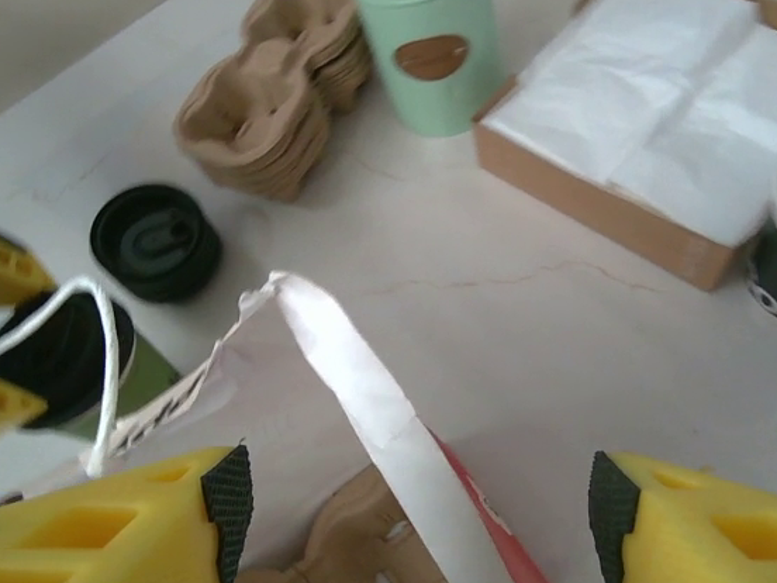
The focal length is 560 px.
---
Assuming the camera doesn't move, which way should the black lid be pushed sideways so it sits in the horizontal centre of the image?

right

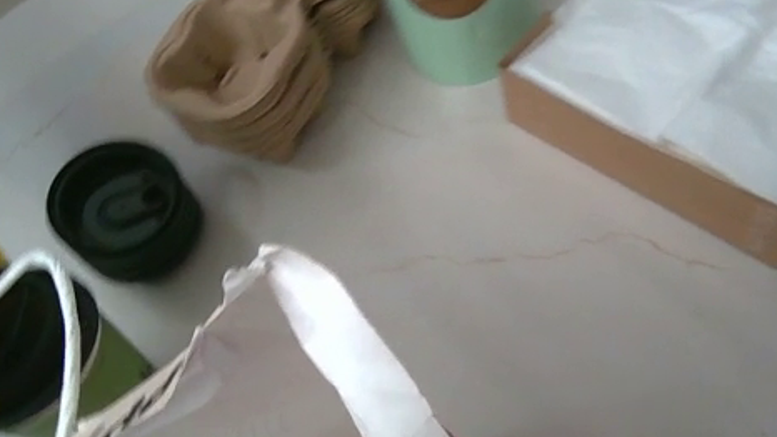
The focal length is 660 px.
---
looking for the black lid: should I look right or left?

left

